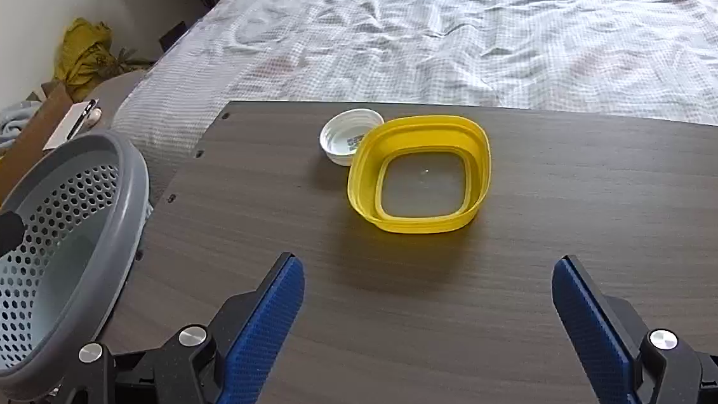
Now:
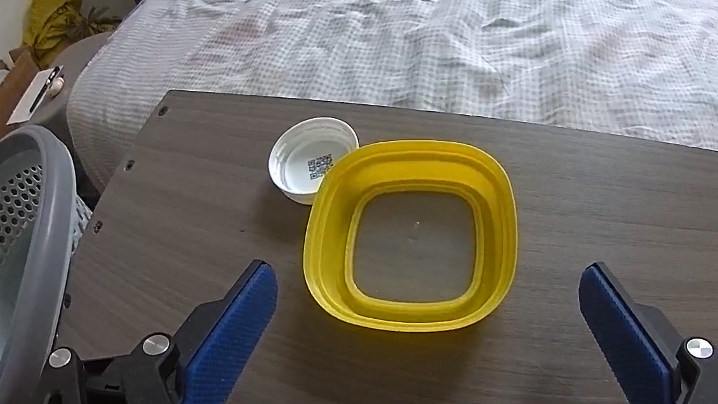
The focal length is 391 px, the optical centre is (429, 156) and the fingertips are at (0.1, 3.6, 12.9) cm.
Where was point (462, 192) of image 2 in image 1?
[457, 151]
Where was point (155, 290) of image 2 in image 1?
[227, 234]
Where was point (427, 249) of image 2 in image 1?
[432, 187]
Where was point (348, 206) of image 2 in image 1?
[376, 164]
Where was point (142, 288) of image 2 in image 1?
[215, 234]
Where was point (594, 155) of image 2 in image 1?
[565, 126]
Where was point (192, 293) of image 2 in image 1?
[259, 231]
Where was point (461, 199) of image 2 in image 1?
[456, 155]
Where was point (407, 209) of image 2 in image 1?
[419, 164]
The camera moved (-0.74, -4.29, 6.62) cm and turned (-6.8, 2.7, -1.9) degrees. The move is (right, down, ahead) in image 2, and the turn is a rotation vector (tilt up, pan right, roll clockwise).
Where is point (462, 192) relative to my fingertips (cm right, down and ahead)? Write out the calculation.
Same point in image 1: (457, 151)
Lens distortion: small
Corrected for the turn = (457, 151) rotated by (6.8, -2.7, 1.9) degrees = (440, 105)
Disparity in y = 105 - 192 = -87 px
Pixels from centre = 105 - 156 = -51 px
Depth = (focal length * move down - pixels from centre * move ahead) / disparity = (391 * (-4.29) - (-51) * 6.62) / (-87) = (-1677.39 - (-337.62)) / (-87) = -1339.77 / (-87) = 15.4 cm
Right of the camera = (x - centre x) * depth / focal length = (462 - 429) * 15.4 / 391 = 1.3 cm
Down from the camera = (y - centre y) * depth / focal length = (192 - 156) * 15.4 / 391 = 1.4 cm
Offset = (right, down, depth) - fingertips = (1.3, 1.4, 15.4) - (0.1, 3.6, 12.9) = (1.2, -2.2, 2.5) cm
Between the fingers? no
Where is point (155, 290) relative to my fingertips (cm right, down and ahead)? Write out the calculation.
Same point in image 1: (227, 234)
Lens distortion: too large to triangulate
Depth: about 13.6 cm
Right of the camera: about -12.2 cm
Down from the camera: about 6.0 cm
Offset = (right, down, depth) - fingertips = (-12.2, 6.0, 13.6) - (0.1, 3.6, 12.9) = (-12.3, 2.4, 0.7) cm
Between the fingers? no
